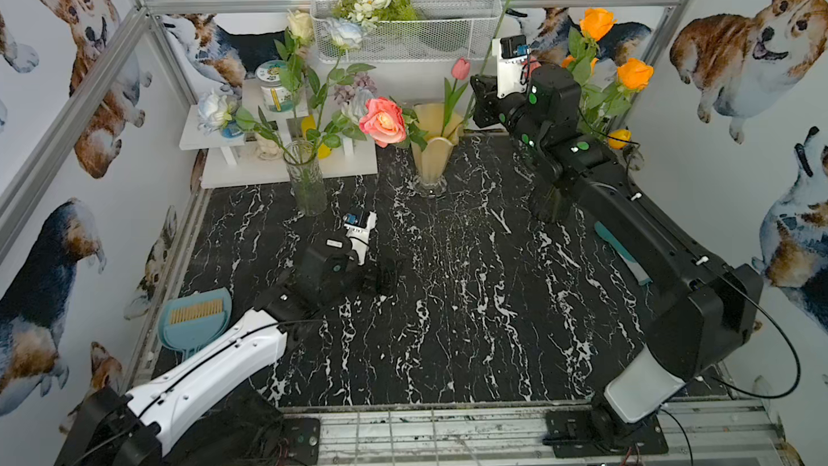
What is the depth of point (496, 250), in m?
0.999
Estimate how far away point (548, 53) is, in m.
1.085
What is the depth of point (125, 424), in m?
0.445
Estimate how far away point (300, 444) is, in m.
0.746
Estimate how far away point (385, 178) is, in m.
1.147
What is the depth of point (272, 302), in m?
0.591
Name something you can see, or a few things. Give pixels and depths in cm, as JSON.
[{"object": "yellow bottle under shelf", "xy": [324, 152], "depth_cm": 115.4}, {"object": "clear ribbed glass vase", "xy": [310, 195], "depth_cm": 101.1}, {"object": "white tiered shelf", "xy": [271, 133], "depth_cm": 89.0}, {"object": "clear jar green lid", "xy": [274, 94], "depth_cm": 93.3}, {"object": "small glass jar under shelf", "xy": [264, 149], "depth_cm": 117.4}]
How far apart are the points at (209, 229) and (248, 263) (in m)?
0.150
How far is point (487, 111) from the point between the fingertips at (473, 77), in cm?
10.4
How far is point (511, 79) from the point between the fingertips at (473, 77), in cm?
10.9
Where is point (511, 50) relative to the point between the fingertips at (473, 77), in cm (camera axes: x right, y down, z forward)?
3.3, -1.0, -13.2
